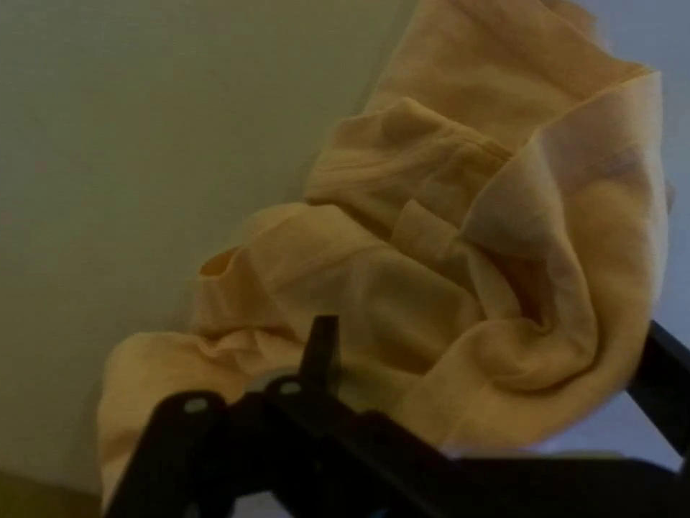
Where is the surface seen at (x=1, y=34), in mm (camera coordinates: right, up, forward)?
(-119, 79, 194)

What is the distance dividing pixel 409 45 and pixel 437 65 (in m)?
0.013

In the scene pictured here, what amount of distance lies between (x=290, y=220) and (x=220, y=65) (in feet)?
0.214

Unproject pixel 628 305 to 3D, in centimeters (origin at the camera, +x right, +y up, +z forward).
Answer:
(7.6, -1.2, 13.6)

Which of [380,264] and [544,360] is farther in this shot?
[380,264]

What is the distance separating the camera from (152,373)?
0.183 meters

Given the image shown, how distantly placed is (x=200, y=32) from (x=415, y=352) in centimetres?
13.5

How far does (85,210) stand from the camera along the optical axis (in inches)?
8.38

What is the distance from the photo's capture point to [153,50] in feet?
0.638

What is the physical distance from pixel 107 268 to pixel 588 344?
0.181 metres

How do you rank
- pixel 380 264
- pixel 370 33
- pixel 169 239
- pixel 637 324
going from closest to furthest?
1. pixel 637 324
2. pixel 380 264
3. pixel 370 33
4. pixel 169 239

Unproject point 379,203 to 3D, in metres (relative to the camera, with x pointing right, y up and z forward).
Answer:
(0.012, 0.019, 0.180)

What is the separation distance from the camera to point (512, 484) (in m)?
0.086

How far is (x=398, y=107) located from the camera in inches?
6.90

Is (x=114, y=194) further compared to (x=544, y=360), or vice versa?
(x=114, y=194)

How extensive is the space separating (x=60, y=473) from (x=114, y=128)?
0.159m

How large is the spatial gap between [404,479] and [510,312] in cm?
8.5

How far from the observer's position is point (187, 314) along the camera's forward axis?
0.225 meters

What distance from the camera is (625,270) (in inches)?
5.37

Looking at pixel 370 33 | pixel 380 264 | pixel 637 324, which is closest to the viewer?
pixel 637 324

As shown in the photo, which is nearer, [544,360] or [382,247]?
[544,360]

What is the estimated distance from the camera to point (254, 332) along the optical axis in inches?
7.45

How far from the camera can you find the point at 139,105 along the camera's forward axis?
0.200 metres
